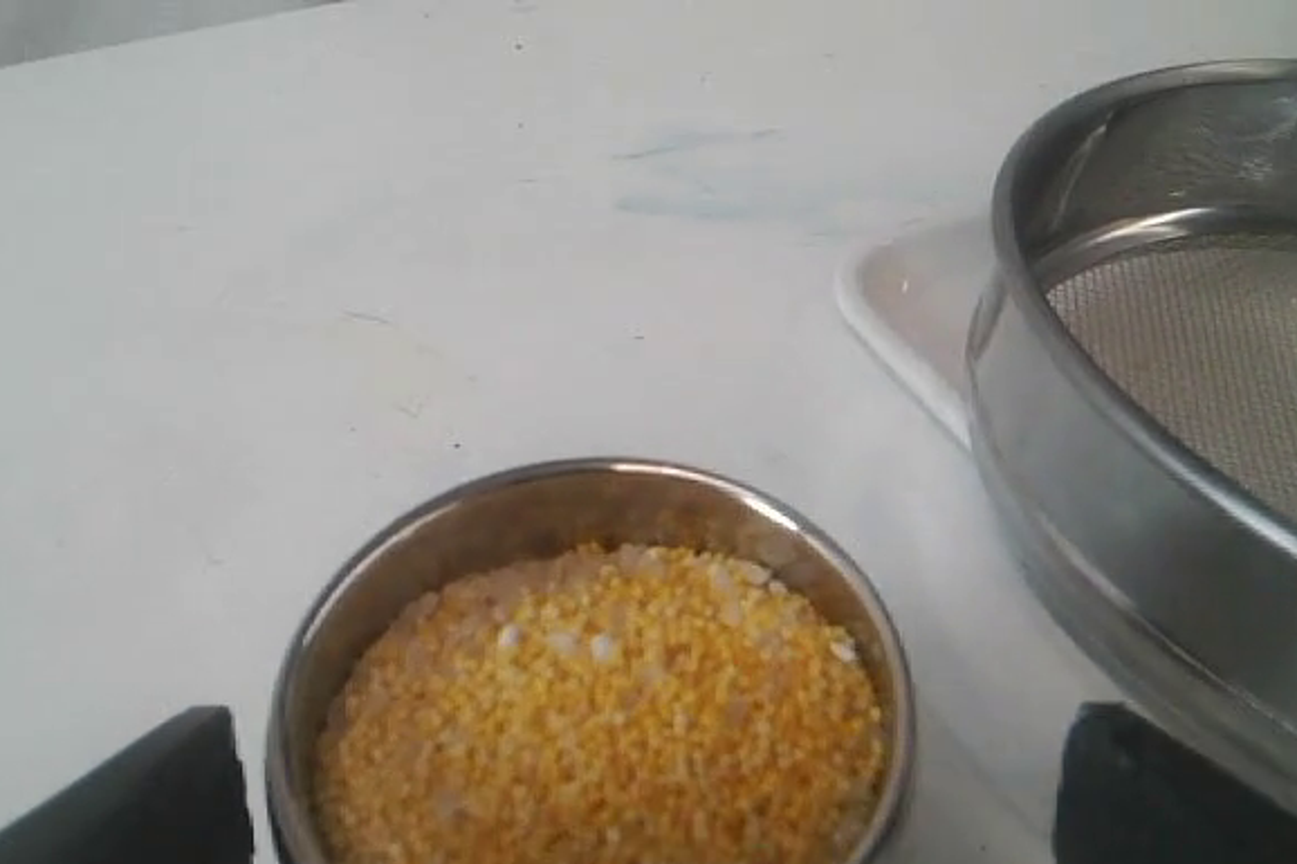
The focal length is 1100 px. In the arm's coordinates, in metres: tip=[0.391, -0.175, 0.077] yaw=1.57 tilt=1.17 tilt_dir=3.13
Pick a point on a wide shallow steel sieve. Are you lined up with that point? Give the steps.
Wide shallow steel sieve: at (1165, 342)
Where the gripper would land, going straight down: (656, 783)
Gap right in the image ≈ 0.130 m
Gap up in the image ≈ 0.161 m
Image right, in the arm's axes = (cos(yaw), sin(yaw)) = (cos(1.57), sin(1.57)) = (0.001, 1.000)
Image up, in the arm's axes = (-sin(yaw), cos(yaw)) = (-1.000, 0.001)
Move = gap right × image right + gap up × image up = 0.130 × (0.001, 1.000) + 0.161 × (-1.000, 0.001) = (-0.161, 0.130) m
Target = tip + move = (0.391, -0.175) + (-0.161, 0.130) = (0.230, -0.045) m
Length of the move = √((-0.161)² + 0.130²) = 0.207 m
Lined up (within 0.02 m)? 0.207 ≥ 0.02, so no
